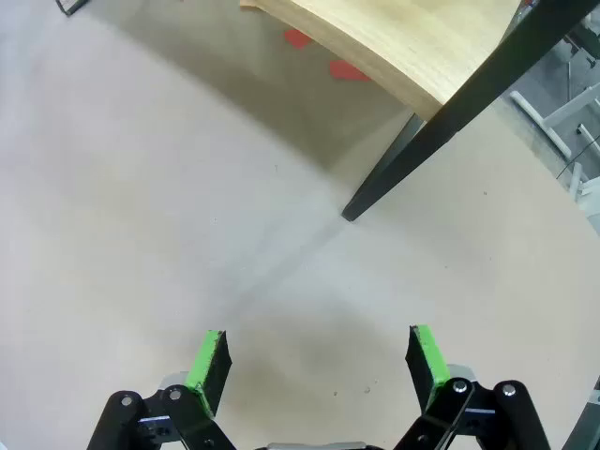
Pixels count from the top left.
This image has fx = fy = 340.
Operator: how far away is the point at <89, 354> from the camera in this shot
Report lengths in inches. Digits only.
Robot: 9.3
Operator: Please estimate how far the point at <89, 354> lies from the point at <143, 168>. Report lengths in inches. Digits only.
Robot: 6.4
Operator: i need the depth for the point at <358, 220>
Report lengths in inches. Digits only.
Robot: 10.0
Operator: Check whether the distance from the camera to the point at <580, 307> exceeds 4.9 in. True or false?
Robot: True
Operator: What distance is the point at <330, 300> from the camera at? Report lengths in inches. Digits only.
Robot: 9.6
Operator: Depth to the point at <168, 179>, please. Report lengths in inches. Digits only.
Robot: 10.3
